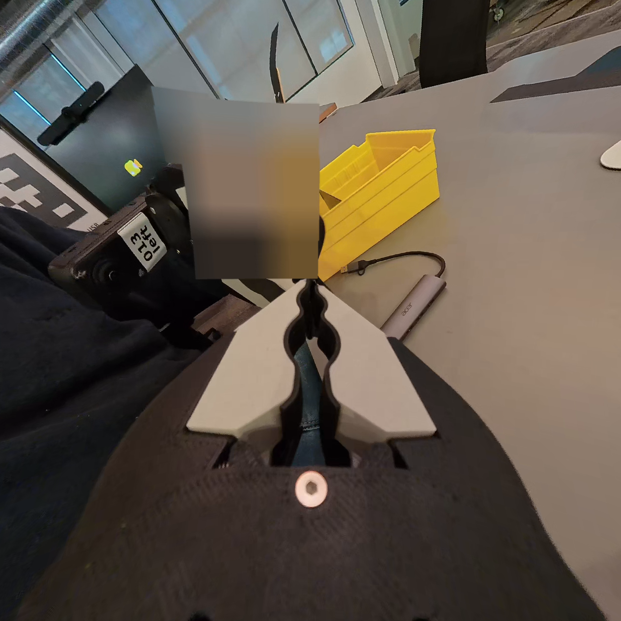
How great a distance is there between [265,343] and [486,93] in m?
0.827

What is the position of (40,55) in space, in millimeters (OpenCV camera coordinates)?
(-3388, -3209, 3274)

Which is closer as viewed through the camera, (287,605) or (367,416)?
(287,605)

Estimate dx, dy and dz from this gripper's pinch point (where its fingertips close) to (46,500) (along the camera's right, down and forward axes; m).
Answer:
(-0.179, 0.143, 0.024)

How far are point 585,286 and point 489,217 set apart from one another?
0.153 m

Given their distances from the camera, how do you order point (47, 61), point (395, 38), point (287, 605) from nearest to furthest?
point (287, 605) → point (47, 61) → point (395, 38)

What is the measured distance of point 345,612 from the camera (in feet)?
0.120

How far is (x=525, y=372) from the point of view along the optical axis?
21.3 centimetres

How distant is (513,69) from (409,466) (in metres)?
0.914

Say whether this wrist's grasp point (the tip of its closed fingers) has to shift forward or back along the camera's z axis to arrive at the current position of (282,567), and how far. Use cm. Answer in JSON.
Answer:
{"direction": "back", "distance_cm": 11.2}

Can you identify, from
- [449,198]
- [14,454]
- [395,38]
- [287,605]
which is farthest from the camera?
[395,38]

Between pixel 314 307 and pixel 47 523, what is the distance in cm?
22.9

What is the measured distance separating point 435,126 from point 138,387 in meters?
0.796

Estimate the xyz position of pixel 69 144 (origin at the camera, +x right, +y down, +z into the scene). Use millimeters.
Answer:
(-2616, -1806, 2827)

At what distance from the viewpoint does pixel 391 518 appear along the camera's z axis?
0.046m

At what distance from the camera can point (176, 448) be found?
0.060 m

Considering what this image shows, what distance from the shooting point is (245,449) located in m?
0.059

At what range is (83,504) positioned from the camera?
0.184 m

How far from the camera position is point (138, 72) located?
8.787ft

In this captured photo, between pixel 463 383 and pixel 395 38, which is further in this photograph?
pixel 395 38

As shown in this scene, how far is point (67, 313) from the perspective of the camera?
0.861 ft

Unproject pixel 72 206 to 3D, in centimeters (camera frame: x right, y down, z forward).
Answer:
(-55.3, -24.1, 60.5)

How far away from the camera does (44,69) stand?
11.077ft

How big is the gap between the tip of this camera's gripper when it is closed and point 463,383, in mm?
177

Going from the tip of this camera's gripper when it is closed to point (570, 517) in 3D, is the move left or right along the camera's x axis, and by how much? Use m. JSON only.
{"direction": "right", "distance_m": 0.154}

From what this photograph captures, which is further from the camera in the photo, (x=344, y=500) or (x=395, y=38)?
(x=395, y=38)
